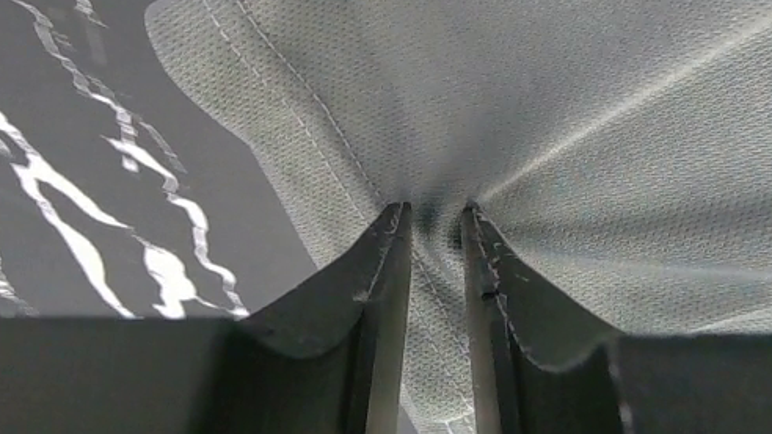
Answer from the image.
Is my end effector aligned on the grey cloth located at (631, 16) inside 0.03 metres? nope
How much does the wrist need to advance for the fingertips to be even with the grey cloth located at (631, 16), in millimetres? 11
